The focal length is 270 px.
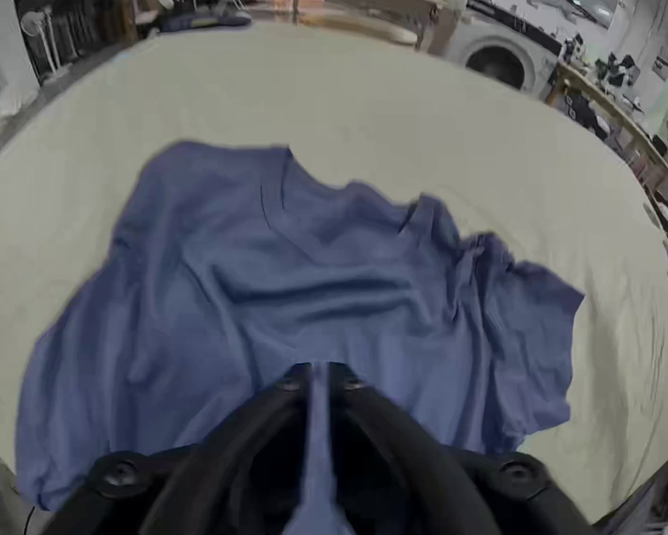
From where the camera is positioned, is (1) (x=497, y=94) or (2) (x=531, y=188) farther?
(1) (x=497, y=94)

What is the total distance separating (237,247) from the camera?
0.223m

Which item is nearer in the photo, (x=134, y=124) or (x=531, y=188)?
(x=134, y=124)

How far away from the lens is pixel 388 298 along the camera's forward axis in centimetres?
23.1

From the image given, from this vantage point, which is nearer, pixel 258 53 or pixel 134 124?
pixel 134 124

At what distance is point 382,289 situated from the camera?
0.235 meters

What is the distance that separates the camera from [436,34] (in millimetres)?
1030

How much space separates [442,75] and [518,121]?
0.234 metres

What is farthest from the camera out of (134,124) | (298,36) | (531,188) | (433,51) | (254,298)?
(433,51)

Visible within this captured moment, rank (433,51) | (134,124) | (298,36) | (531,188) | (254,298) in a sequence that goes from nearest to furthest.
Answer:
(254,298) < (134,124) < (531,188) < (298,36) < (433,51)

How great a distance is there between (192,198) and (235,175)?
52 mm

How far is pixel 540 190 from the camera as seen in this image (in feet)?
1.224

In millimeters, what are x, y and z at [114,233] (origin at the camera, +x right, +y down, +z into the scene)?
(-211, -29, 202)

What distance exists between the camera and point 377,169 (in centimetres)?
30.5

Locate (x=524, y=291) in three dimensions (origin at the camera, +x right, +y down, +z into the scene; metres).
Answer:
(0.222, 0.032, 0.266)

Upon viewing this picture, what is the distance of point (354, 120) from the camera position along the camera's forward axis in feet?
1.146

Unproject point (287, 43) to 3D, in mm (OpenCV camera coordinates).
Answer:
(-105, -545, 501)

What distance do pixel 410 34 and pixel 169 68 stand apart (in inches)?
60.65

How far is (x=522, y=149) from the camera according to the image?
1.420 feet

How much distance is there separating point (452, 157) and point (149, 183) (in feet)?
1.303

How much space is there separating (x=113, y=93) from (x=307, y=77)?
37.2 centimetres

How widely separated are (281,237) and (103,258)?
0.574 feet

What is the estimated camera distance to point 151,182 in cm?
23.0
